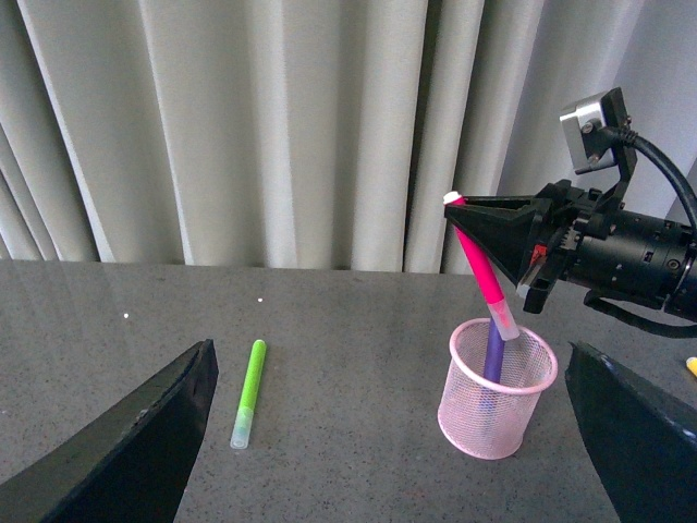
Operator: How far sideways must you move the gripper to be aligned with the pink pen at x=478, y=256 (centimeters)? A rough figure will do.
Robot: Seen from the wrist camera, the pink pen at x=478, y=256 is offset from the fingertips by 9 cm right.
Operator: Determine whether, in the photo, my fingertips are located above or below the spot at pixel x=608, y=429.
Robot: In the photo, the fingertips are above the spot at pixel x=608, y=429.
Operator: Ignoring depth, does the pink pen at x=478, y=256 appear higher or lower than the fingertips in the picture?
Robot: The pink pen at x=478, y=256 is higher in the picture.
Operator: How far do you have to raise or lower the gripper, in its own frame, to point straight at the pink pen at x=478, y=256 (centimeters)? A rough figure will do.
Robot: The gripper's vertical error to the pink pen at x=478, y=256, expressed in its own frame, is 8 cm down.
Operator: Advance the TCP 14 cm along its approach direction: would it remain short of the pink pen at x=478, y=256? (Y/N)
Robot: Y
